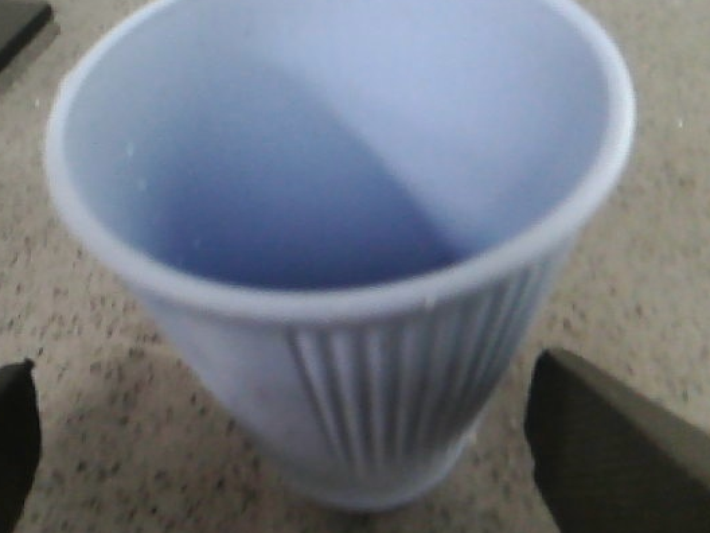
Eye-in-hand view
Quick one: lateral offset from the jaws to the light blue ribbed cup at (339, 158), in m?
right: 0.011
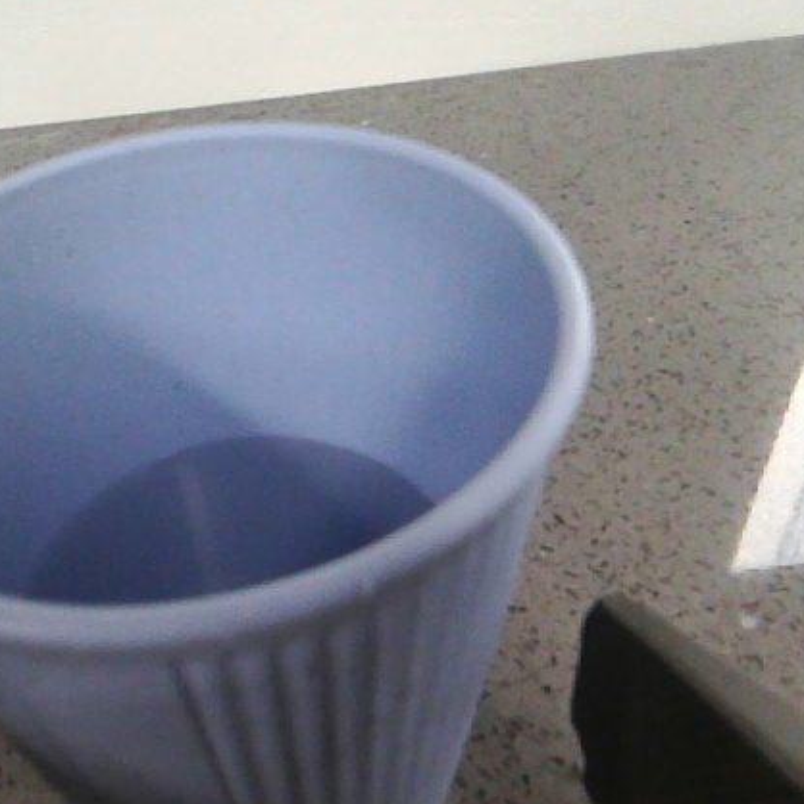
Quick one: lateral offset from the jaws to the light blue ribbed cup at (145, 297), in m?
left: 0.018
